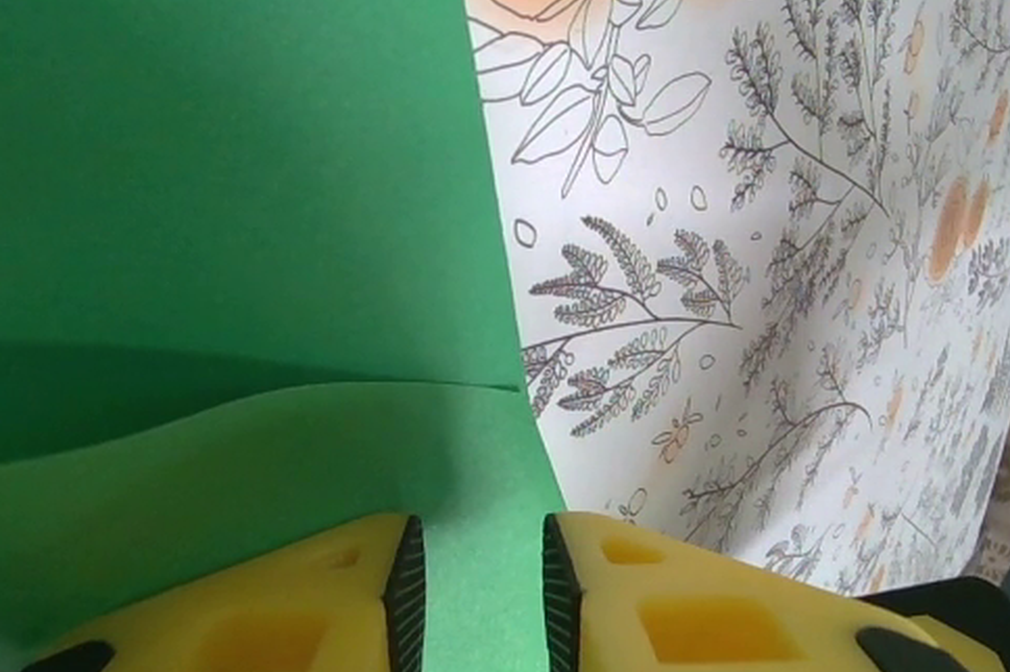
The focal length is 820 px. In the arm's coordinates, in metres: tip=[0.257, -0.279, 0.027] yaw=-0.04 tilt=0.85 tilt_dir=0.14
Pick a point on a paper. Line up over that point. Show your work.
Paper: pixel (149, 165)
Going straight down, the gripper lands at: (439, 521)
Error right in the image ≈ -0.027 m
Error up in the image ≈ 0.048 m
Image right, in the arm's axes = (cos(yaw), sin(yaw)) = (cos(-0.04), sin(-0.04)) = (0.999, -0.040)
Image up, in the arm's axes = (-sin(yaw), cos(yaw)) = (0.040, 0.999)
Move = error right × image right + error up × image up = -0.027 × (0.999, -0.040) + 0.048 × (0.040, 0.999) = (-0.025, 0.049) m
Target = tip + move = (0.257, -0.279) + (-0.025, 0.049) = (0.232, -0.230) m
Length of the move = √((-0.025)² + 0.049²) = 0.055 m
Already lined up (within 0.02 m)? 0.055 ≥ 0.02, so no
